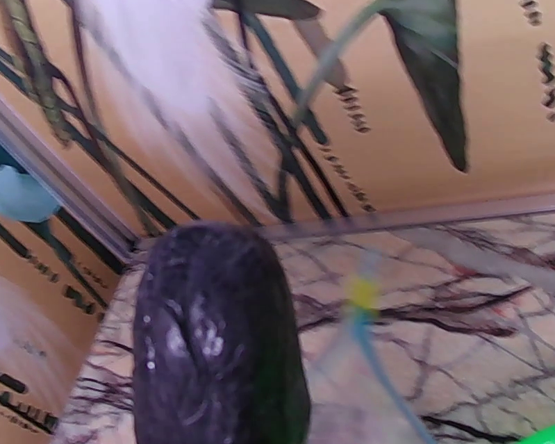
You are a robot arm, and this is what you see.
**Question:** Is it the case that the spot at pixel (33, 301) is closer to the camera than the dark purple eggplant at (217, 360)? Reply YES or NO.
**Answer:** NO

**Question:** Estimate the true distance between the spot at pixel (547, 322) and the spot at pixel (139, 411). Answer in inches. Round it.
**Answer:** Just about 15 in.

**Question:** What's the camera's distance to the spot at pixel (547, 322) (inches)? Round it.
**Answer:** Estimated at 13 in.

